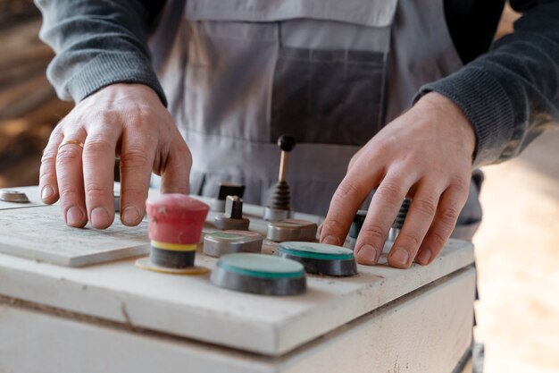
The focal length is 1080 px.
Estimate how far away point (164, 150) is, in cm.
95.5
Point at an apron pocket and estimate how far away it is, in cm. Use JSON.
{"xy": [328, 96], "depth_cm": 117.0}
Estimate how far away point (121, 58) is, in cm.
104.5
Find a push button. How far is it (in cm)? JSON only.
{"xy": [259, 275], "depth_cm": 69.0}
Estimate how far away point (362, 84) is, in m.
1.155
